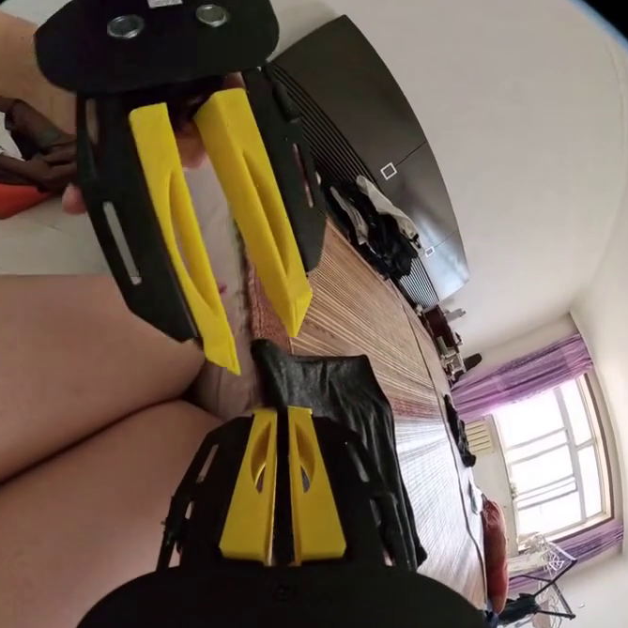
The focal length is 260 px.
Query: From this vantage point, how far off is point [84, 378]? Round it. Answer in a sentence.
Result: By my estimate, point [84, 378] is 5 in from the camera.
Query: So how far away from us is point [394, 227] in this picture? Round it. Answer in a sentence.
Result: Point [394, 227] is at a depth of 42 in.
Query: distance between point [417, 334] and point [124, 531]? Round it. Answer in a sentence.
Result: Point [124, 531] lies at a distance from point [417, 334] of about 60 in.
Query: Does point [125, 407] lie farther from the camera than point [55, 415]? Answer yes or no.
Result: yes
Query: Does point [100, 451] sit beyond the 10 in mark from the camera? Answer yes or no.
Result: no
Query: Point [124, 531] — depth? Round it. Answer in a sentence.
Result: The camera is separated from point [124, 531] by 4 in.
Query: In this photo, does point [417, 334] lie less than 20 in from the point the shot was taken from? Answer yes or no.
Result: no
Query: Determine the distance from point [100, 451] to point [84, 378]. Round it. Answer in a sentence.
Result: Point [100, 451] and point [84, 378] are 2 in apart.
